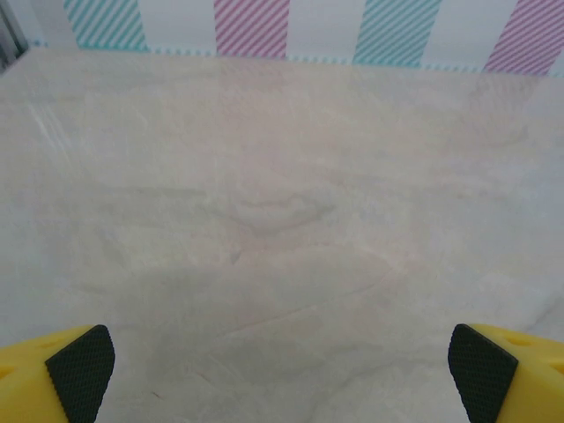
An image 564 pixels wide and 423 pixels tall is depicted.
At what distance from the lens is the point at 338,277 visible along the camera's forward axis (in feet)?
0.719

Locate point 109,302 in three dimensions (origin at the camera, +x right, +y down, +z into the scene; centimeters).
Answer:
(-9.7, 5.2, 19.9)

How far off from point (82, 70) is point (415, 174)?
0.359m

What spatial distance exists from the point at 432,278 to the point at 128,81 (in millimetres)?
342

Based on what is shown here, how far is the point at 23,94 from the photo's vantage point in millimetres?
334

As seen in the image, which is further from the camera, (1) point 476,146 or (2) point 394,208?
(1) point 476,146

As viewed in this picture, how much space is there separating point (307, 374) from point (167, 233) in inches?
4.96

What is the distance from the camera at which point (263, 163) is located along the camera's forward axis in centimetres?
28.7

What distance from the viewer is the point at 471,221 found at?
0.845 feet

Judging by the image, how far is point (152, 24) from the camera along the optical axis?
0.403 metres

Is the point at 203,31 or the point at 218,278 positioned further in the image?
the point at 203,31

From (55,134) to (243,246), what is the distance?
0.203 m

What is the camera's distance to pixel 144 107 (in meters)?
0.330

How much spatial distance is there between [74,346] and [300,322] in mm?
138

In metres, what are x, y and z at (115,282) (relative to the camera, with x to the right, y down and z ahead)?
(-0.097, 0.042, 0.207)

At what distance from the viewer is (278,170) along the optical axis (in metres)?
0.282

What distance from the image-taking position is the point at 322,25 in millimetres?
406

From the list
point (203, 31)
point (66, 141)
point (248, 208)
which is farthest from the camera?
point (203, 31)

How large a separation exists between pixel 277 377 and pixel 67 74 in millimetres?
371

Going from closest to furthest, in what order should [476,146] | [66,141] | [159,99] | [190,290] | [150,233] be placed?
[190,290] → [150,233] → [66,141] → [476,146] → [159,99]

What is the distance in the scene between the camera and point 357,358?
0.186m

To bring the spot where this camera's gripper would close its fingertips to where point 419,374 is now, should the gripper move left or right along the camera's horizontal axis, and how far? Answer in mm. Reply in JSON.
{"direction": "right", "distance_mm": 75}

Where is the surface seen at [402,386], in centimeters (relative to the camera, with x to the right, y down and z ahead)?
(6.5, 9.0, 17.8)

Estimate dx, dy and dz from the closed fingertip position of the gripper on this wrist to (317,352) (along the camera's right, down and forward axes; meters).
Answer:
(0.021, 0.040, 0.094)

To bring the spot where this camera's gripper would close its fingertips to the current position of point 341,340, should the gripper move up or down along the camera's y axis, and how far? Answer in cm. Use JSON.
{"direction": "down", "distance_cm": 3.6}

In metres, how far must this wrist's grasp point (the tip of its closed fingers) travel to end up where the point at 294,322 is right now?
0.109
